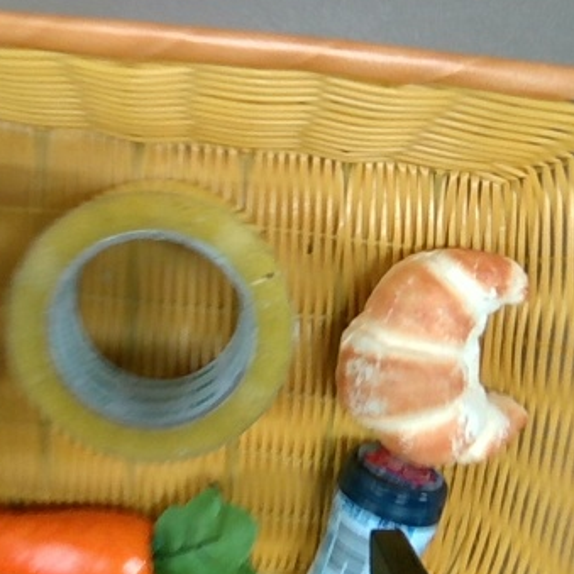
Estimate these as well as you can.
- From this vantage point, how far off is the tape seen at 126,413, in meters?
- Around 0.274 meters.
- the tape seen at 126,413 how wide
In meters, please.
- Approximately 0.110 meters.
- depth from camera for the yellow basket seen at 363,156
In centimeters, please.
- About 27.9 centimeters.
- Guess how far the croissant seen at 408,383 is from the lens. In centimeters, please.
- Approximately 26.4 centimeters.
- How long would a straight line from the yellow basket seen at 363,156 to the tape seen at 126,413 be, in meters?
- I'd say 0.148 meters.
